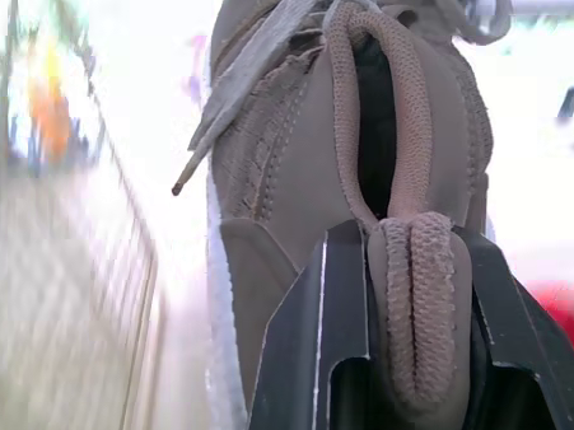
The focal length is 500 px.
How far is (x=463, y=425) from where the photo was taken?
61mm

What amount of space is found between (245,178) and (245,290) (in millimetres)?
26

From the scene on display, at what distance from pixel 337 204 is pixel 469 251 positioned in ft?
0.09

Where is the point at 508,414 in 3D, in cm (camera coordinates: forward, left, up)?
(5.9, -2.7, -2.5)

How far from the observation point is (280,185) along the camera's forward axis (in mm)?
106

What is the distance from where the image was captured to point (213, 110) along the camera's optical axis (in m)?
0.13

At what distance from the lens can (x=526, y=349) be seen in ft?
0.19

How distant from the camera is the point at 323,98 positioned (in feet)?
0.33

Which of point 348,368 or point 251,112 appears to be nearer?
point 348,368

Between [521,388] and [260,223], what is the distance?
2.59 inches

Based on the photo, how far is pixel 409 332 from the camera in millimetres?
64

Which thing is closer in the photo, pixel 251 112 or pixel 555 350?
pixel 555 350

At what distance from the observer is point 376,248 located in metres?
0.07

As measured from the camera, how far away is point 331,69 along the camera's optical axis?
10.1cm

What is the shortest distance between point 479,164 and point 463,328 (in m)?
0.05

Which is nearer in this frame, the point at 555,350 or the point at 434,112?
the point at 555,350

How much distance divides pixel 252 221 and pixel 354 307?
51 millimetres

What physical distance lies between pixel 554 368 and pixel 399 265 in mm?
23

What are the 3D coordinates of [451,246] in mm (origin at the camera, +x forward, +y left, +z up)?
(68, -23, -4)

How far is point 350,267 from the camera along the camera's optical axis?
7.0 cm

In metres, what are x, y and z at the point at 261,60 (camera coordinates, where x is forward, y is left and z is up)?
(0.121, 0.006, 0.037)
